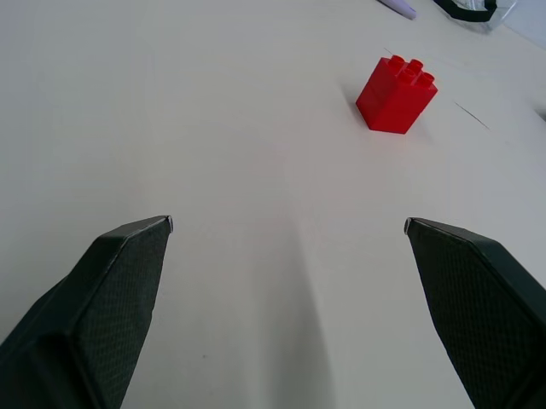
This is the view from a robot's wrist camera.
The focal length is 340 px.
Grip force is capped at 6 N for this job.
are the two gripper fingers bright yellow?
no, they're black

Need depth of the spot at pixel (346, 368) from the camera.
~0.121 m

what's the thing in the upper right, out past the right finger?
a red toy building brick

What's the z-distance of the spot at pixel (479, 336) from the camera?
~0.066 m

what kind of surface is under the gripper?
a plain, whitish tabletop

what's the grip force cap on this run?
The grip force is capped at 6 N.

Compute the norm of the vector from the spot at pixel (307, 342) to the red cube at (397, 95).
~0.168 m

